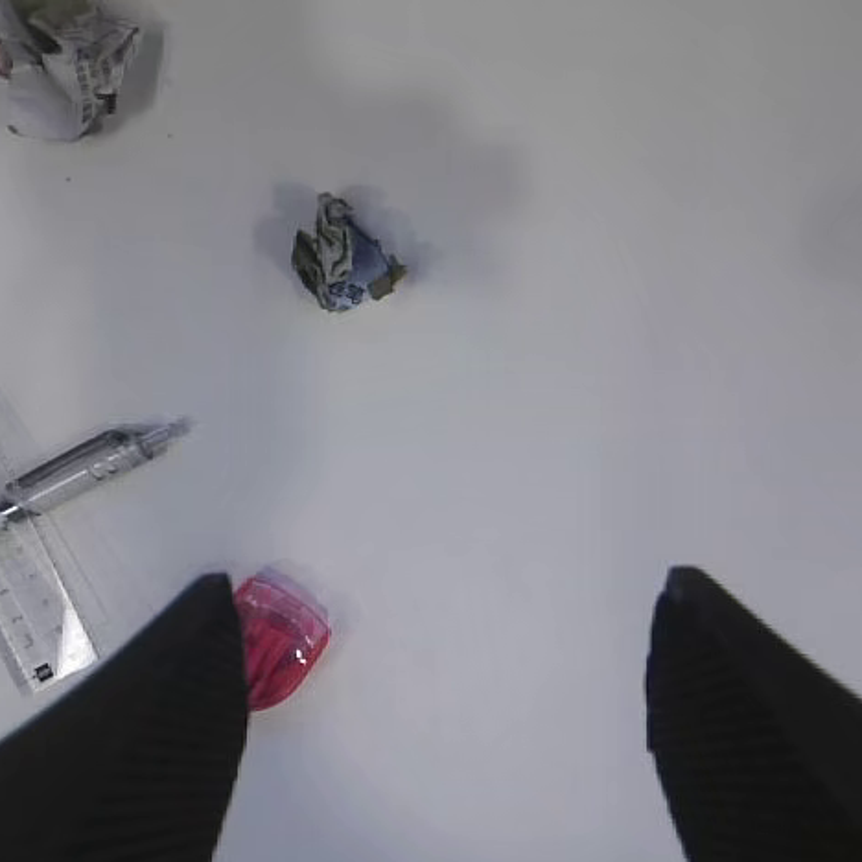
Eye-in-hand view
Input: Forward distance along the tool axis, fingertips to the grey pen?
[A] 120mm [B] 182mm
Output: B
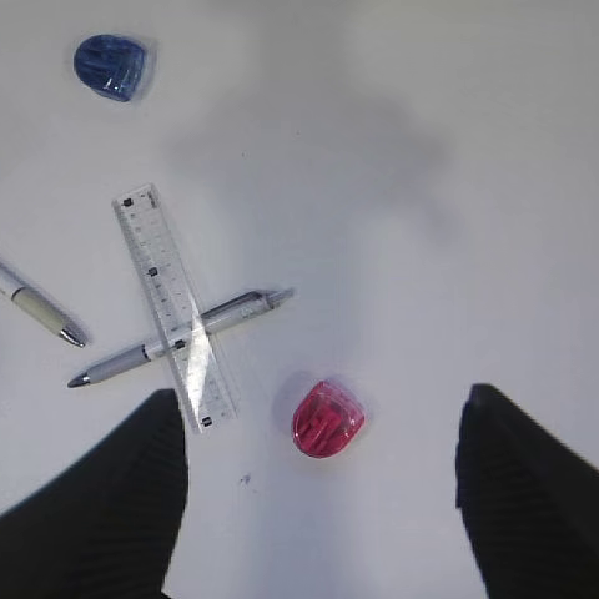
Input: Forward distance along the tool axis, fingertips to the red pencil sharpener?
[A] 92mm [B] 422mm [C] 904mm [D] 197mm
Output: D
